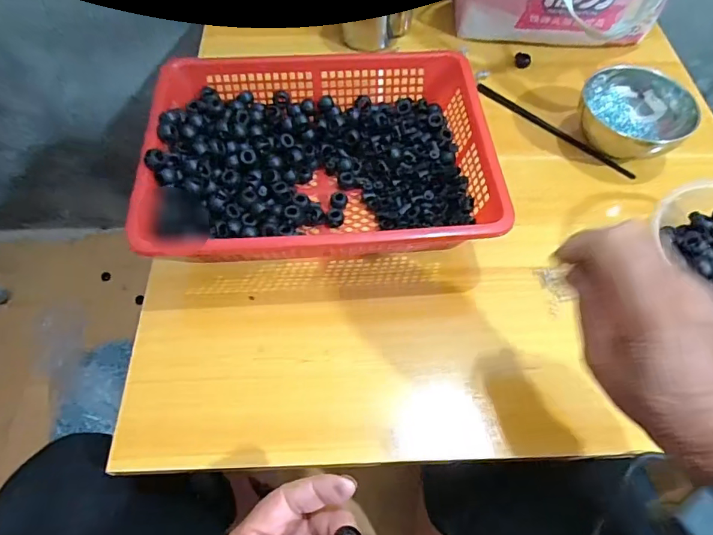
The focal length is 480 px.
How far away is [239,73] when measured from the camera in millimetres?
481

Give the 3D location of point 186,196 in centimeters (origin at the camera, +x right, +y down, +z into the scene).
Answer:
(-14.5, -6.1, 40.8)

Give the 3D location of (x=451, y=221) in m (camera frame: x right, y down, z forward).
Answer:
(0.084, -0.041, 0.423)

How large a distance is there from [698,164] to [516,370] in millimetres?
322

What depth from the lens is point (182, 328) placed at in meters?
0.398

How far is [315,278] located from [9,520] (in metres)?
0.285

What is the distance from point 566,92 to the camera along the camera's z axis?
55.1 centimetres

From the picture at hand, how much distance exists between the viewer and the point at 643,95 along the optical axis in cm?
49.0

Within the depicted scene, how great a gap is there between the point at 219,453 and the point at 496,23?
0.557 m

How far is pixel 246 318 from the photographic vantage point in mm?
406

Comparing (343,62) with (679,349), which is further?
(343,62)

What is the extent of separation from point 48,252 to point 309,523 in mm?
966

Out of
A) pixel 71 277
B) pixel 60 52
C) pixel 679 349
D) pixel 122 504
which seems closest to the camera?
pixel 679 349

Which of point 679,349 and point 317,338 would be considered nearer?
point 679,349

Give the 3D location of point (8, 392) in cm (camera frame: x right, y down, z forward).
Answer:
(-64.6, 23.2, 88.5)

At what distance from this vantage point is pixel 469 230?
0.389 meters

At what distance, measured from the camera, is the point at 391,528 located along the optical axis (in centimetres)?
75.7

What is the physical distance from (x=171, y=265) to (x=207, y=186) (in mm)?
80

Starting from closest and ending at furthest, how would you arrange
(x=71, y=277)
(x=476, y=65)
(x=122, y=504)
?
(x=122, y=504) < (x=476, y=65) < (x=71, y=277)

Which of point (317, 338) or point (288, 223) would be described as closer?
point (317, 338)

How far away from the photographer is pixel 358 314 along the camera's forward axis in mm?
403

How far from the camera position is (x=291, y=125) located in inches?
18.86

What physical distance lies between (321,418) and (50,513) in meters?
0.203
